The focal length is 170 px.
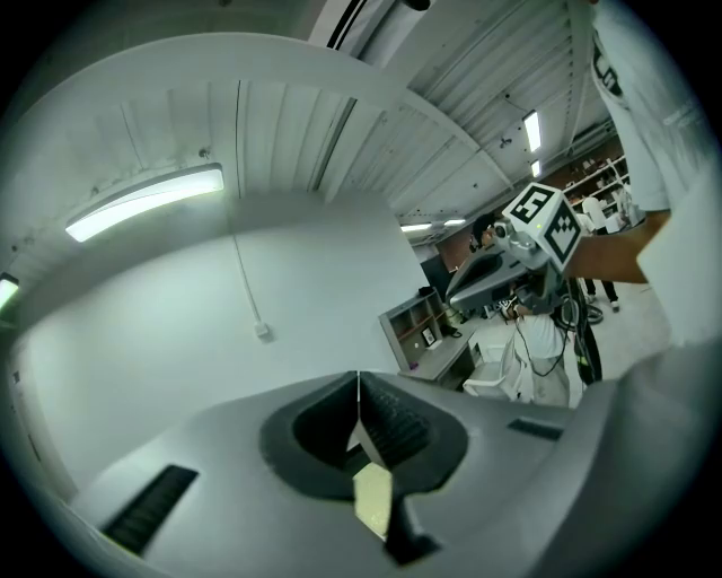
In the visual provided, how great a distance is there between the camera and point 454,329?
1.84 m

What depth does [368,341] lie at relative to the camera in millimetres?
1480

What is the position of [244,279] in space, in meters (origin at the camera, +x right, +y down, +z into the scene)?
(-0.892, -0.065, 1.156)

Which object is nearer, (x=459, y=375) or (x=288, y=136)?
(x=288, y=136)

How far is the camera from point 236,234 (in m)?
1.20

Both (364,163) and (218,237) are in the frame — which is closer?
(218,237)

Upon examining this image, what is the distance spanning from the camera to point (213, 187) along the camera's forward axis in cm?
75.9

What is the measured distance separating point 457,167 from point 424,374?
9.908 feet

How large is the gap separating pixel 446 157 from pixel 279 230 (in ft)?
7.89

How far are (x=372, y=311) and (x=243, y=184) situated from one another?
1.65 metres

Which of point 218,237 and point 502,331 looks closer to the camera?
point 218,237

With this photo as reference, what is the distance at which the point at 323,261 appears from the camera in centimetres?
150.9

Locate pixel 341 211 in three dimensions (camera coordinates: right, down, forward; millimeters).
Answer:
(-216, -844, 1782)

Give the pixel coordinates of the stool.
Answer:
(371, 497)

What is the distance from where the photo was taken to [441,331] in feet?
6.09

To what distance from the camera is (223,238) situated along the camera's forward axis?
1145 mm

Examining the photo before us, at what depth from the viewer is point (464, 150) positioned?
1832 millimetres

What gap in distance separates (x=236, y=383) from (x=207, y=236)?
1.16 meters
